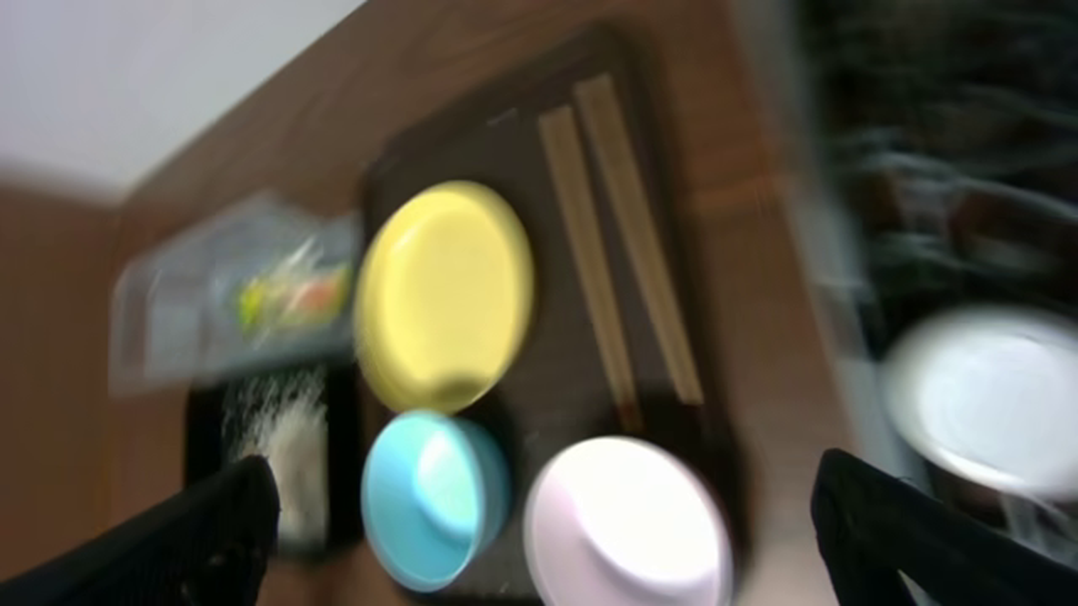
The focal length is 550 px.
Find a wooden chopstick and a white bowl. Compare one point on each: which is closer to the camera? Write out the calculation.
Wooden chopstick: at (593, 91), depth ≈ 39.2 cm
White bowl: at (627, 539), depth ≈ 34.0 cm
Compare the depths: 34.0 < 39.2
Answer: white bowl
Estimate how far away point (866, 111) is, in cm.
28.8
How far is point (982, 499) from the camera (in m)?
0.245
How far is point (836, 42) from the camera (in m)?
0.300
